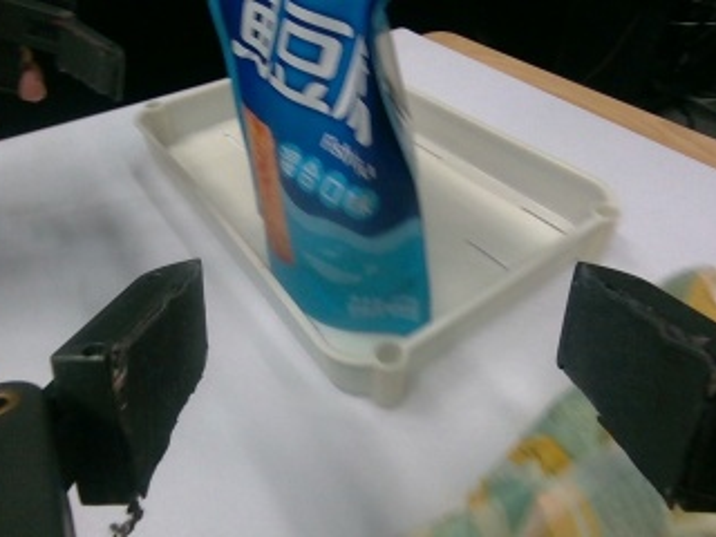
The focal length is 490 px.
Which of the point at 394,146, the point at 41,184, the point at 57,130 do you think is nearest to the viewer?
the point at 394,146

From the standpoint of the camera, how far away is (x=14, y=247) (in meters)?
0.334

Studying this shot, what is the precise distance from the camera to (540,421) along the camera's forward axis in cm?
21.9

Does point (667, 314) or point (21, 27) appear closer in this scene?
point (667, 314)

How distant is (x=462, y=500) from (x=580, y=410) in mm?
65

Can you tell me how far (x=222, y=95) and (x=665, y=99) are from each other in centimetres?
167.2

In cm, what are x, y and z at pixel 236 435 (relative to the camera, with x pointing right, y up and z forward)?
(-5.9, -8.1, 23.2)

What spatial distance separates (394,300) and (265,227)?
0.085 meters

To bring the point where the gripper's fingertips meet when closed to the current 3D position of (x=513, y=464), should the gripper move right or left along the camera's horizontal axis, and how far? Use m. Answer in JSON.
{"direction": "right", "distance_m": 0.059}

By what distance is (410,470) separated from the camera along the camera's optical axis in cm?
21.8

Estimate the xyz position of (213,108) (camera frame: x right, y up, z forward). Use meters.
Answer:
(-0.130, 0.144, 0.430)

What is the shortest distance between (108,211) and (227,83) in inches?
6.26

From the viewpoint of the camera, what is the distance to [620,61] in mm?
1282

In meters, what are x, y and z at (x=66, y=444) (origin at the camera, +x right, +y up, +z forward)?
(-0.039, -0.024, 0.063)

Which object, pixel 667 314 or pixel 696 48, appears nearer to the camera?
pixel 667 314

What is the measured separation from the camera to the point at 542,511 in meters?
0.139

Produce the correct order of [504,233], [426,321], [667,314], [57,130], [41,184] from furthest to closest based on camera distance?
[57,130] → [41,184] → [504,233] → [426,321] → [667,314]

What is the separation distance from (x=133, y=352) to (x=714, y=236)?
1.221 ft

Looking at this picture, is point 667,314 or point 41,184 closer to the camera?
point 667,314

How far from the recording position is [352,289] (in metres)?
0.238

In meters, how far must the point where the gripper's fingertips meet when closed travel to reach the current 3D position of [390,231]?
0.097

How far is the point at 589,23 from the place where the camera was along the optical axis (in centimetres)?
120.4

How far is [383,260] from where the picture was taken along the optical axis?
21.7cm

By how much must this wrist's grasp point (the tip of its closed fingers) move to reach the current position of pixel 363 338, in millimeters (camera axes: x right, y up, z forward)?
(-1, -30, 153)

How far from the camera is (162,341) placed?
0.072 meters

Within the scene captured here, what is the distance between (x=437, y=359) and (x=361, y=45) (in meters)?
0.158

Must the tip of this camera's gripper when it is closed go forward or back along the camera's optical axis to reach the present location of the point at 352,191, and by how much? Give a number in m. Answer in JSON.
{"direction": "forward", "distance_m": 0.081}
